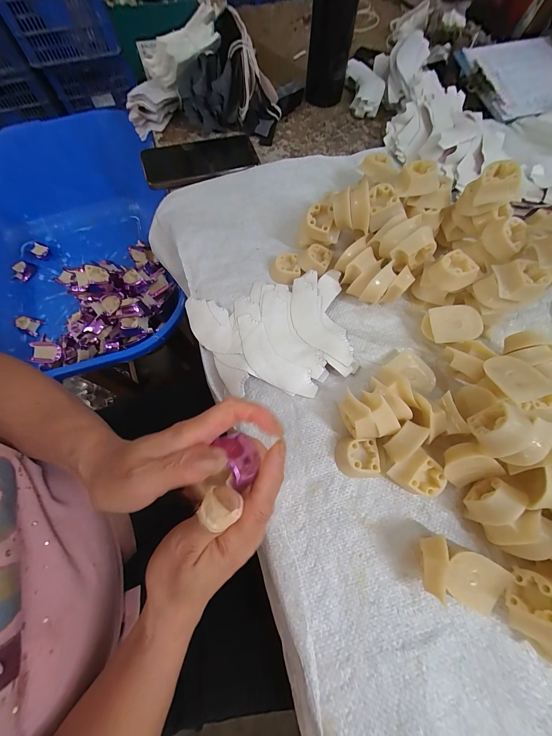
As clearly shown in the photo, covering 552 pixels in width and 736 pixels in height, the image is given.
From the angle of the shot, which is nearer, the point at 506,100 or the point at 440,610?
the point at 440,610

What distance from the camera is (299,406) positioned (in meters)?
0.279

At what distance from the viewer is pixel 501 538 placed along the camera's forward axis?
0.214 meters

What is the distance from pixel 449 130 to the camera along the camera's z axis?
1.267 feet

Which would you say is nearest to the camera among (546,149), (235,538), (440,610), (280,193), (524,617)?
(235,538)

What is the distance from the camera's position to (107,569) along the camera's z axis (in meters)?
0.237

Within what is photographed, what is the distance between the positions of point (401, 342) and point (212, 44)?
53.8 cm

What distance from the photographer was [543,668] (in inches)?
8.16

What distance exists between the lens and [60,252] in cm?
66.4

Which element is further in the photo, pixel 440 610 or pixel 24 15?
pixel 24 15

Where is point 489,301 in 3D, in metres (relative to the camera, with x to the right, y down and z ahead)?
(0.214, -0.067, 0.274)

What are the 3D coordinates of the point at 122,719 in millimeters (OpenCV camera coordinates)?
(-91, 209, 162)

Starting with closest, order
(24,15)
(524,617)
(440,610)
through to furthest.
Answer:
(524,617) → (440,610) → (24,15)

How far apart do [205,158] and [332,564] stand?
573 mm

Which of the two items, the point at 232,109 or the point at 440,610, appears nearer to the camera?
the point at 440,610

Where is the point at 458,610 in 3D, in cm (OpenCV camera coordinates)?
(14.7, 19.6, 22.0)

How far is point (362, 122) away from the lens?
0.470 meters

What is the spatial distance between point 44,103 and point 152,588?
6.586ft

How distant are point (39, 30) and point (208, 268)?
159.1cm

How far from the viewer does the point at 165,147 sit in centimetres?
42.4

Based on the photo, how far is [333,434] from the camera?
270 millimetres

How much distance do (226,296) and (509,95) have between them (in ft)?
1.914

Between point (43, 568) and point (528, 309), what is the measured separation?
1.763ft
